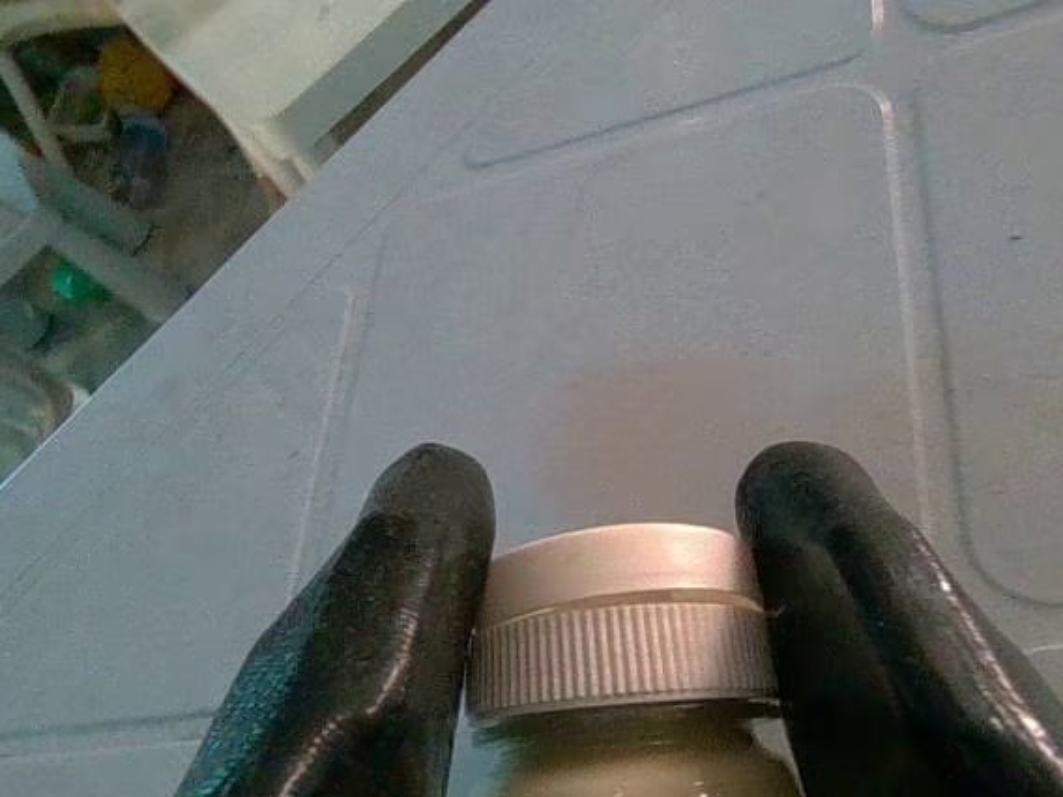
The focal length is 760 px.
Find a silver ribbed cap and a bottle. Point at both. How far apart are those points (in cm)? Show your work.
Silver ribbed cap: at (631, 612), depth ≈ 7.6 cm
Bottle: at (622, 678), depth ≈ 7.3 cm
Difference in the image plane ≈ 0.6 cm
Depth difference = 7.6 - 7.3 = 0.3 cm
Straight-line distance = √(difference in the image plane² + depth difference²) = √(0.6² + 0.3²) = 0.7 cm
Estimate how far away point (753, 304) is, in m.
0.136
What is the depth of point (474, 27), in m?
0.185
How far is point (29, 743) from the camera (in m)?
0.144
